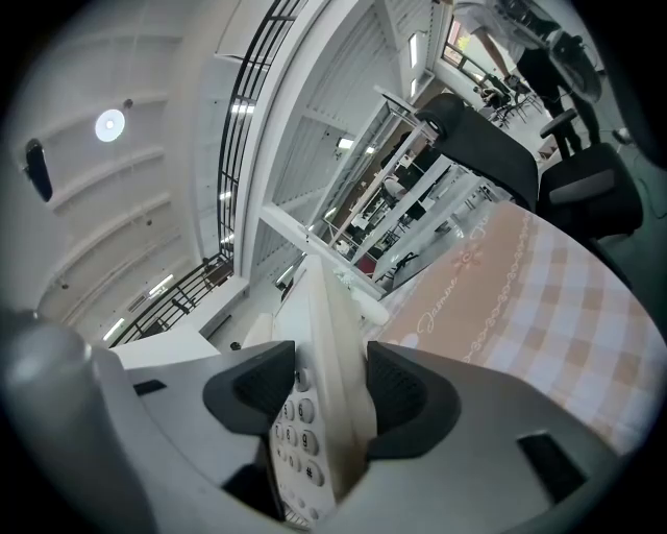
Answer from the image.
closer: the point at (423, 265) or the point at (405, 267) = The point at (423, 265).
lens-to-point at (221, 210) distance = 3.1 m.
the point at (442, 141) depth (from camera) = 0.4 m.
measured distance the point at (423, 265) to the point at (375, 265) = 0.8 m.
the point at (327, 123) camera range = 2.0 m.
